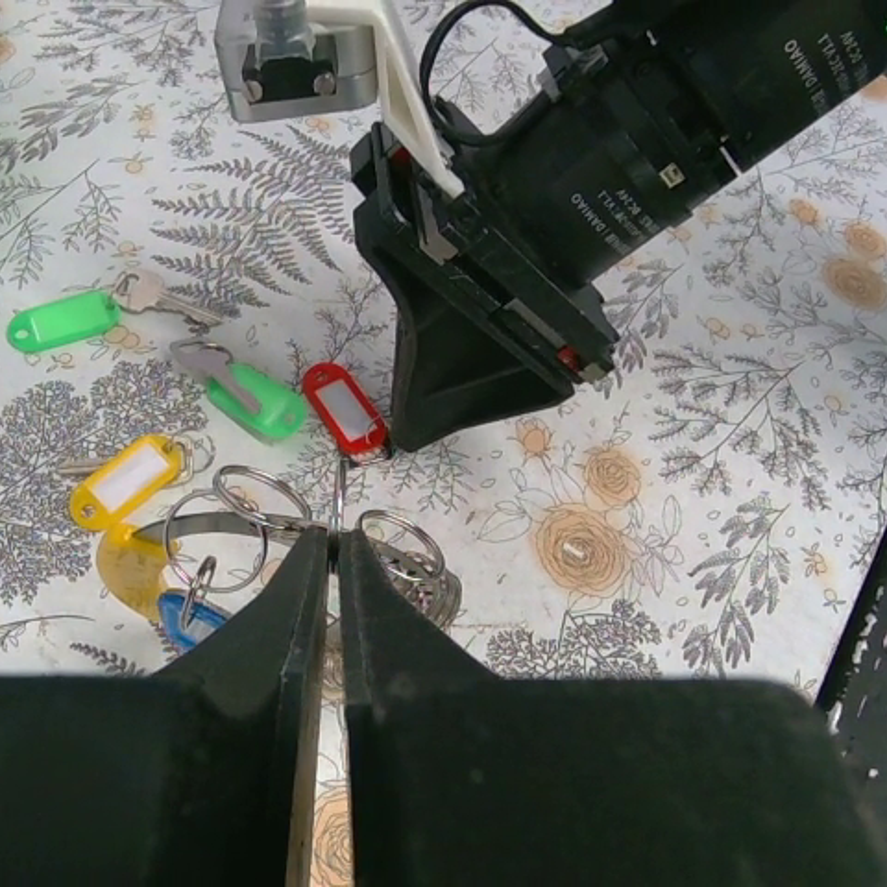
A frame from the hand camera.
Coming at the yellow tag at <145, 466> from the side nearest the gripper: is that from the right or left in the image?
1. left
2. right
2
From the camera's view, the space between the yellow tag at <145, 466> and the red-tagged key at <357, 429> lies on which side of the red-tagged key at <357, 429>, right or left?
1. right
2. left
2
